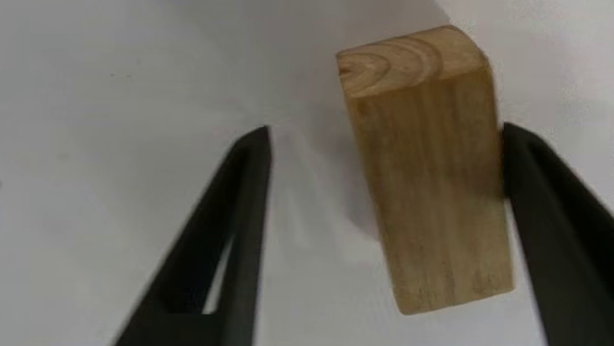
[INFO] farthest of the arched block at (430, 177) and point (380, 281): Point (380, 281).
[INFO] estimated 3D distance, the arched block at (430, 177) to point (371, 176): 1.3 cm.
[INFO] lens-to-point (188, 97) distance: 13.6 cm.
[INFO] estimated depth of point (304, 39): 12.9 cm.
